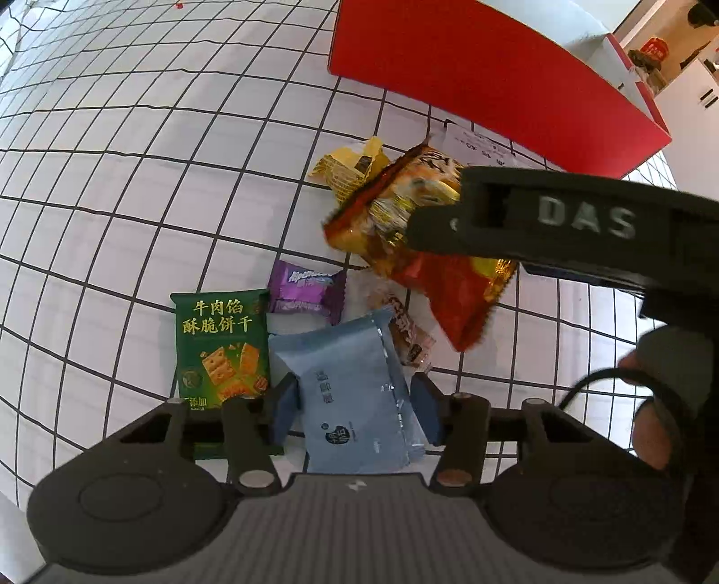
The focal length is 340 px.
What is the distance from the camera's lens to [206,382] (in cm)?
14.7

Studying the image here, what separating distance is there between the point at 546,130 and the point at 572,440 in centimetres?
25.2

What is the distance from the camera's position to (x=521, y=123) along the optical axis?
0.729ft

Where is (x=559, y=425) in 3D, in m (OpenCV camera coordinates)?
(0.056, 0.035, 0.075)

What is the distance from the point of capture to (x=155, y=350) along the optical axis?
15.6 centimetres

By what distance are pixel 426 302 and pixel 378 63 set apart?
0.596ft

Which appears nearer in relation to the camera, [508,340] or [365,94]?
[508,340]

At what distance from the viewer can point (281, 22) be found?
0.241m

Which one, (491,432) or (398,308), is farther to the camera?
(398,308)

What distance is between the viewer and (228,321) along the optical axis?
0.514 feet

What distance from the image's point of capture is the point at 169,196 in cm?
17.9

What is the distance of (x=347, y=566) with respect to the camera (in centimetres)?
3.9

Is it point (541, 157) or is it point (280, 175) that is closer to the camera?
point (280, 175)

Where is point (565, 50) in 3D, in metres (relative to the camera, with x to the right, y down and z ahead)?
(0.135, -0.160, 0.138)

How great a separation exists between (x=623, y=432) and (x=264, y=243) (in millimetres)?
313

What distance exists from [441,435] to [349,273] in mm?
115

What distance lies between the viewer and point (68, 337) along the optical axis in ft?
0.474

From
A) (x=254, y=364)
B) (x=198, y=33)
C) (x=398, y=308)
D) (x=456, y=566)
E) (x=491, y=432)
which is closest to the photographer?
(x=456, y=566)

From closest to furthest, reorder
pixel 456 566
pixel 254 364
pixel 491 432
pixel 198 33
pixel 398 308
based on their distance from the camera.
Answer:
pixel 456 566, pixel 491 432, pixel 254 364, pixel 398 308, pixel 198 33

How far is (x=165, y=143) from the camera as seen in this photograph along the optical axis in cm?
18.7

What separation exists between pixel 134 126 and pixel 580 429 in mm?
300

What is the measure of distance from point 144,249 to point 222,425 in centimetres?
13.7

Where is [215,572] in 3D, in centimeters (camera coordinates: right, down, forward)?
(-2.1, 4.0, 3.4)
